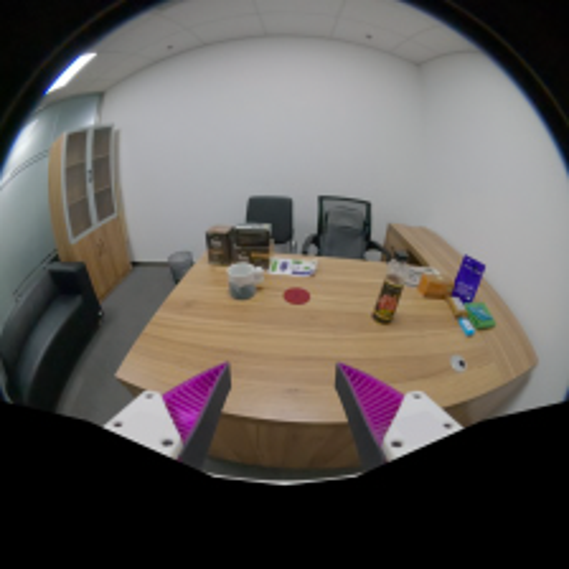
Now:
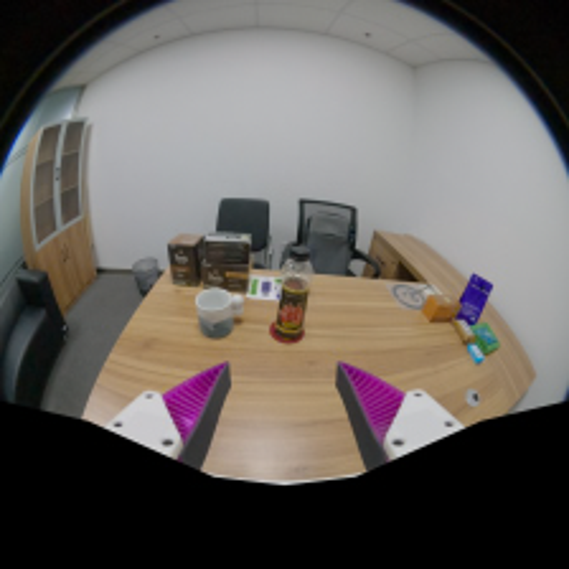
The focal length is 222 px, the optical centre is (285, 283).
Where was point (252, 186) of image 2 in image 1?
[276, 185]
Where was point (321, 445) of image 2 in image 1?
[312, 375]
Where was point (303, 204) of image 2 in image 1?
[322, 200]
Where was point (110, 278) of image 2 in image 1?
[145, 270]
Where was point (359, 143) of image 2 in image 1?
[372, 142]
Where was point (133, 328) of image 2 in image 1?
[176, 295]
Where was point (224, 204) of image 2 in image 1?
[252, 201]
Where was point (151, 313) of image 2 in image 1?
[191, 284]
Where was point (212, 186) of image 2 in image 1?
[240, 186]
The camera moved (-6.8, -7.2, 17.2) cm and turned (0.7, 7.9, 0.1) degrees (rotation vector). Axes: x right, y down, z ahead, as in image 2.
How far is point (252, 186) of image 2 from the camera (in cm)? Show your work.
In image 1: (276, 185)
Lens distortion: too large to triangulate
Depth ≈ 166.9 cm
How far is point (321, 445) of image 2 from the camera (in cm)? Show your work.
In image 1: (312, 375)
Lens distortion: too large to triangulate
Depth ≈ 31.6 cm
